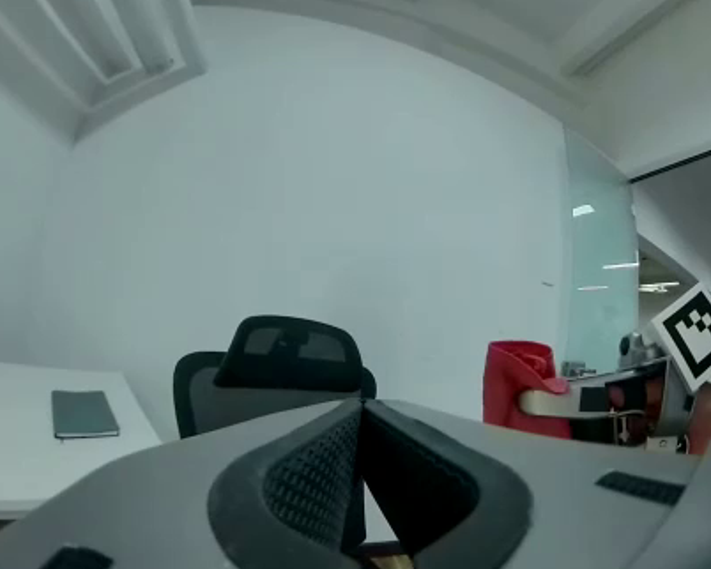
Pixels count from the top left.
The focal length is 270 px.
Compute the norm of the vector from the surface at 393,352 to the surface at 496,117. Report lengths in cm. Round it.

Going straight from the surface at 393,352 to the surface at 496,117 covers 135 cm.

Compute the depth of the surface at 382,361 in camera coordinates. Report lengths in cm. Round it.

The surface at 382,361 is at a depth of 100 cm.

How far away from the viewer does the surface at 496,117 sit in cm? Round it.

Along the camera's viewing axis, the surface at 496,117 is 121 cm out.

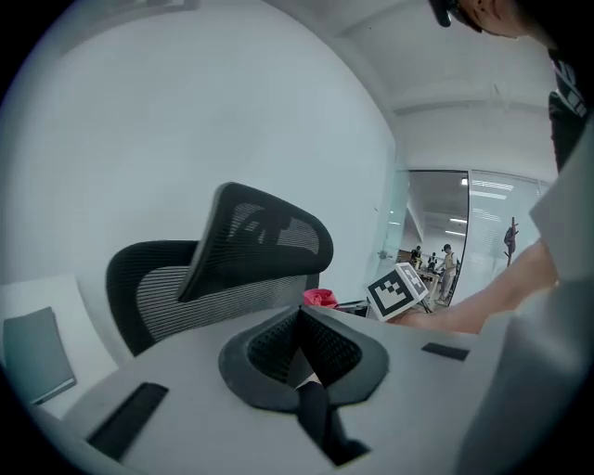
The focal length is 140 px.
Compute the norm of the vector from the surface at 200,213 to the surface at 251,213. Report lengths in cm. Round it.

Going straight from the surface at 200,213 to the surface at 251,213 covers 34 cm.

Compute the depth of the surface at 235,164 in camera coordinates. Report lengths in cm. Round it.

The surface at 235,164 is at a depth of 46 cm.

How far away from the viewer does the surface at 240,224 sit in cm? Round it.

Along the camera's viewing axis, the surface at 240,224 is 19 cm out.

